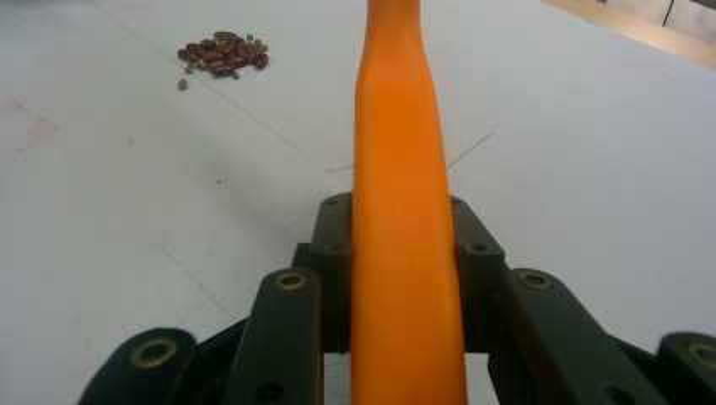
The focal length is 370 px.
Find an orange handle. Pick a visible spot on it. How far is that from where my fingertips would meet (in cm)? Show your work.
Where the fingertips would meet: pixel (386, 223), depth ≈ 11.2 cm
Orange handle: pixel (406, 321), depth ≈ 7.2 cm
Ahead = object depth - fingertip depth = 7.2 - 11.2 = -4.0 cm
Right of the fingertips ≈ 0.1 cm
Down from the fingertips ≈ 1.7 cm
Straight-line distance = √(ahead² + right² + down²) = √((-4.0)² + 0.1² + 1.7²) = 4.3 cm
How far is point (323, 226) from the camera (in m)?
0.089
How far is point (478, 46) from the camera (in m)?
0.303
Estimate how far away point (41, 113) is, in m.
0.226
